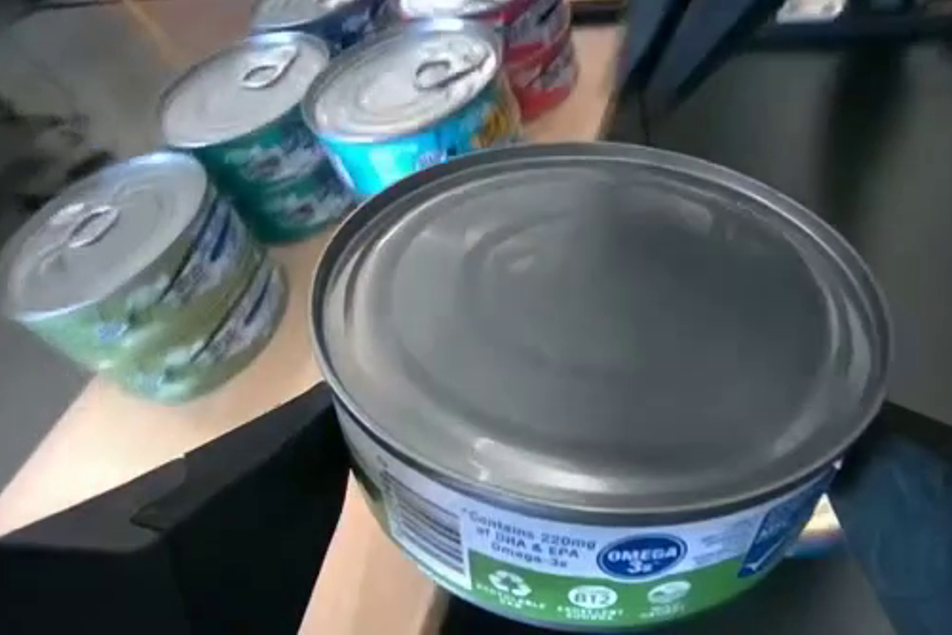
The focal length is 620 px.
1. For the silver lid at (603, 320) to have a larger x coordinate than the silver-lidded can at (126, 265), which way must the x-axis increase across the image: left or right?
right
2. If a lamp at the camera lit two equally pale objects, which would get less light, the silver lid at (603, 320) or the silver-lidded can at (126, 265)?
the silver-lidded can
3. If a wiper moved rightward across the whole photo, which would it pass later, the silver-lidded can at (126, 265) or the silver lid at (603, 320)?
the silver lid
